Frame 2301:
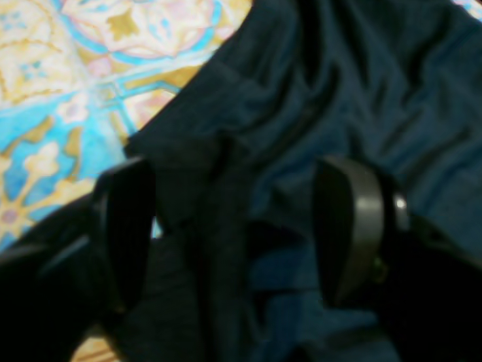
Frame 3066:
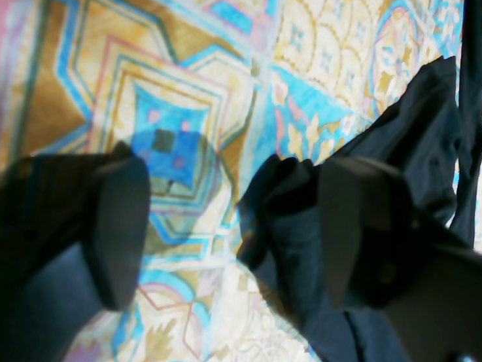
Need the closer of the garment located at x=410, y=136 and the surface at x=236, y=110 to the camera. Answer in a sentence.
Looking at the garment located at x=410, y=136 and the surface at x=236, y=110, what sits nearer the lens is the surface at x=236, y=110.
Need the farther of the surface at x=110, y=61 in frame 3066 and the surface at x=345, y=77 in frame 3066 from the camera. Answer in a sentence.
Comparing how far the surface at x=110, y=61 in frame 3066 and the surface at x=345, y=77 in frame 3066 are from the camera, the farther is the surface at x=345, y=77 in frame 3066.
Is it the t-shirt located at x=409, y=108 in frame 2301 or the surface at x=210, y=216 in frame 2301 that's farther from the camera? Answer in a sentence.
Of the pair the t-shirt located at x=409, y=108 in frame 2301 and the surface at x=210, y=216 in frame 2301, the one farther out is the t-shirt located at x=409, y=108 in frame 2301.
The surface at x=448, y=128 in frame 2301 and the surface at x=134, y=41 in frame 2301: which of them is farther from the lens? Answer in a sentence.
Depth comparison of the surface at x=448, y=128 in frame 2301 and the surface at x=134, y=41 in frame 2301: the farther is the surface at x=448, y=128 in frame 2301.
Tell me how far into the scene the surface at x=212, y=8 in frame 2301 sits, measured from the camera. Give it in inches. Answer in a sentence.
Along the camera's viewing axis, the surface at x=212, y=8 in frame 2301 is 8.3 inches out.
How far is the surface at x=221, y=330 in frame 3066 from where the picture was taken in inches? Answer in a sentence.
The picture puts the surface at x=221, y=330 in frame 3066 at a depth of 6.1 inches.
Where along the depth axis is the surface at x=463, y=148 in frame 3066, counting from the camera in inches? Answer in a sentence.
The surface at x=463, y=148 in frame 3066 is at a depth of 16.5 inches.
